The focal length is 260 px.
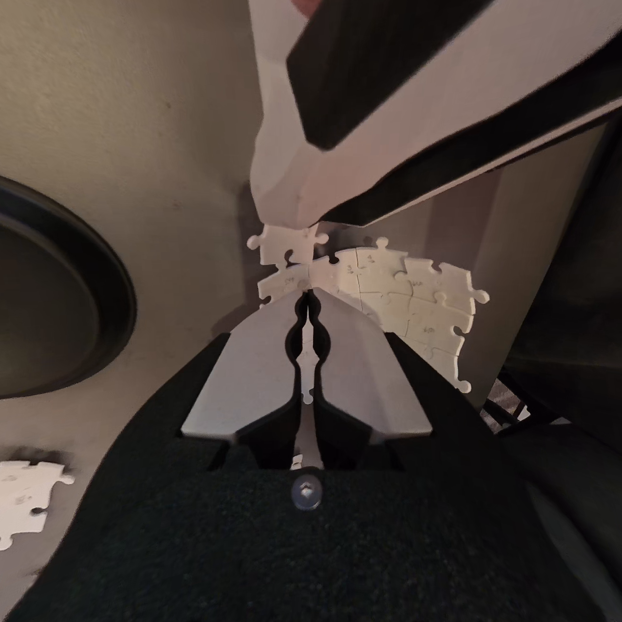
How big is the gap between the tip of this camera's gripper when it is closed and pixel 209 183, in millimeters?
69

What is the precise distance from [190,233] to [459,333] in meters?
0.219

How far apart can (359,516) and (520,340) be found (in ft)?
0.987

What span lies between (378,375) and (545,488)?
30.3cm

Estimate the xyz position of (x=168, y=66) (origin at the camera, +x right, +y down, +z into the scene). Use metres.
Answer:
(-0.048, -0.082, 0.088)

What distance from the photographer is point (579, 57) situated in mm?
35

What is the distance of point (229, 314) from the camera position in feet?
0.450

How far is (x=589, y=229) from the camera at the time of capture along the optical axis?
0.192 metres

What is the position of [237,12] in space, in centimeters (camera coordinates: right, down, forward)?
(-2.5, -10.1, 8.8)

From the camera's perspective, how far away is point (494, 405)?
641 mm

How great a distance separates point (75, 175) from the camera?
9.1 centimetres

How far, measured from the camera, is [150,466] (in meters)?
0.056

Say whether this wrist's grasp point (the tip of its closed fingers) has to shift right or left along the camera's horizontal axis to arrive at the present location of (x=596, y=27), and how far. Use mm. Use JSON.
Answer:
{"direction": "right", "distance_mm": 35}

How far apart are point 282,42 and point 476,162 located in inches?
2.14

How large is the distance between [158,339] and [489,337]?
27.1 centimetres

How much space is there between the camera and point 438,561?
41 mm

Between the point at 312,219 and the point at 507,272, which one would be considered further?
the point at 507,272

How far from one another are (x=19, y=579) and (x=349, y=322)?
0.262 meters

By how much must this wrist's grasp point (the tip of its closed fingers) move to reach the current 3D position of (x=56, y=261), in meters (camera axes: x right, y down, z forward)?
(-0.086, -0.007, -0.053)

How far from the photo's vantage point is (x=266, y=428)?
0.066 meters

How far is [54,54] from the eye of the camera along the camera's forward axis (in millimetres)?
78

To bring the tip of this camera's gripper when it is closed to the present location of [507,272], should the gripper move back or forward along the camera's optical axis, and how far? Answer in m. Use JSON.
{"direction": "forward", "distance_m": 0.069}

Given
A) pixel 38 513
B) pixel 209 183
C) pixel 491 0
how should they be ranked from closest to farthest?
pixel 491 0
pixel 209 183
pixel 38 513

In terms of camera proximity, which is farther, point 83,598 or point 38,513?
point 38,513

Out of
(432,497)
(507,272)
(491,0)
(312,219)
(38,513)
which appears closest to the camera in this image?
(491,0)

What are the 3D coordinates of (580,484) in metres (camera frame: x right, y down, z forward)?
(0.244, 0.157, 0.236)

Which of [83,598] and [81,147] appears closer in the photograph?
[83,598]
